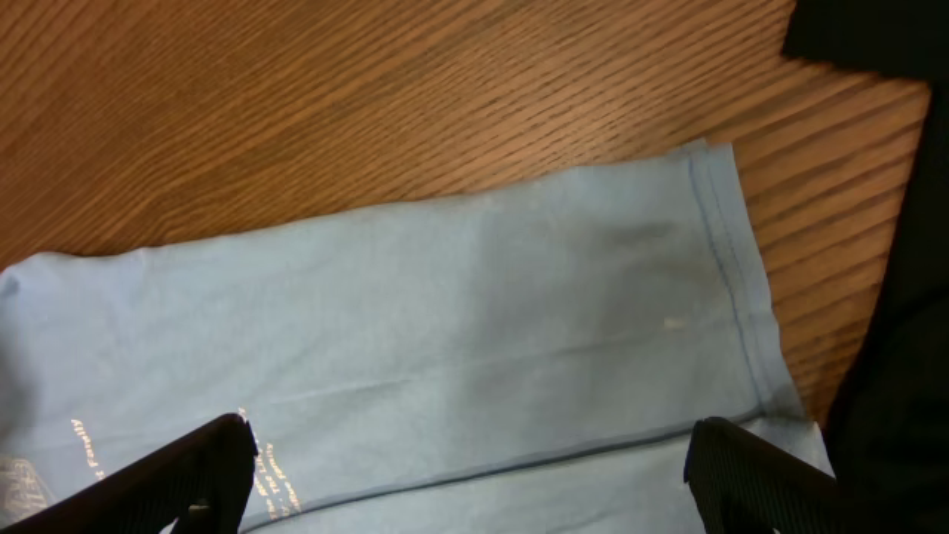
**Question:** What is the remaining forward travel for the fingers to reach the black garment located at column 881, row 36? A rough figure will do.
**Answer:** around 11 cm

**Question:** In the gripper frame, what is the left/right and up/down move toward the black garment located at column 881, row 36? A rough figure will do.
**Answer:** 14 cm right, then 7 cm up

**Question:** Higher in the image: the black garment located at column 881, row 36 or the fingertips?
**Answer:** the black garment located at column 881, row 36

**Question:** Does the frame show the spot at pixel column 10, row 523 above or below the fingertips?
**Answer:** below

